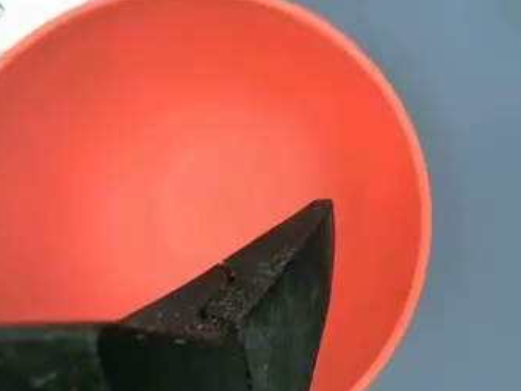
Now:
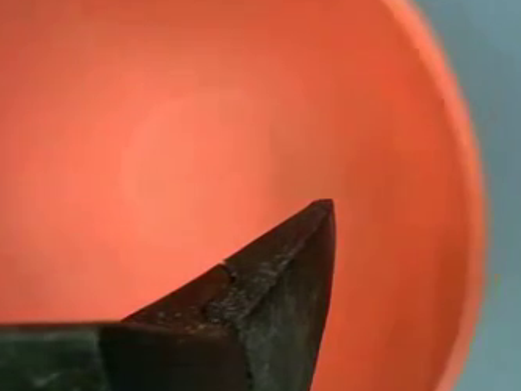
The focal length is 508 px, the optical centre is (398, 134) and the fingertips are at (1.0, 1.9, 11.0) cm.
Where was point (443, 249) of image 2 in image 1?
[400, 254]
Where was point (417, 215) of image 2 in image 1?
[386, 230]
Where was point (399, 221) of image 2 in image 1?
[372, 236]
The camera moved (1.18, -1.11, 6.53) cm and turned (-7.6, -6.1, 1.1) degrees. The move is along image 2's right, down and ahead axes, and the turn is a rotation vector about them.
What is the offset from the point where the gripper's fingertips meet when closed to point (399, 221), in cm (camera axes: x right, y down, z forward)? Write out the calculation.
In image 1: (372, 236)
Lens distortion: small
Corrected for the turn = (372, 236) rotated by (7.6, 6.1, -1.1) degrees = (427, 167)
Parallax in y = 167 - 221 = -54 px
Pixels from centre = 167 - 134 = 33 px
Depth = (focal length * move down - pixels from centre * move ahead) / parallax = (508 * (-1.11) - 33 * 6.53) / (-54) = (-563.88 - 215.49) / (-54) = -779.37 / (-54) = 14.4 cm
Right of the camera = (x - centre x) * depth / focal length = (399 - 398) * 14.4 / 508 = 0.0 cm
Down from the camera = (y - centre y) * depth / focal length = (221 - 134) * 14.4 / 508 = 2.5 cm
Offset = (right, down, depth) - fingertips = (0.0, 2.5, 14.4) - (1.0, 1.9, 11.0) = (-1.0, 0.6, 3.4) cm
Would the fingertips close on that exact spot? no
